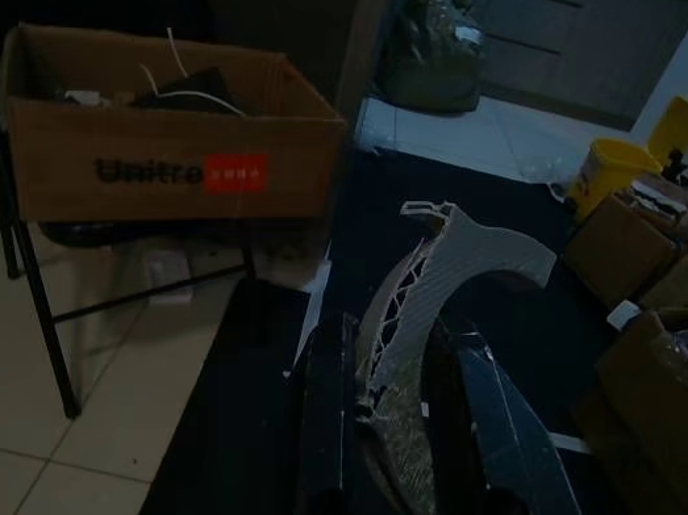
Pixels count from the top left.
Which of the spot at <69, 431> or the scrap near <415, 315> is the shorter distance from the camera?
The scrap near <415, 315>.
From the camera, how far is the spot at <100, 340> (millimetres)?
Approx. 1113 mm.
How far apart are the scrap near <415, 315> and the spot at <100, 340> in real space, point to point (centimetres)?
Approx. 115.8 cm.
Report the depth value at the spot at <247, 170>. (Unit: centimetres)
Approx. 81.9 cm.
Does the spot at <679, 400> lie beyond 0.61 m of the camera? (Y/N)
Y.
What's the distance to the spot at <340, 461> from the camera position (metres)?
Approx. 0.069 m.
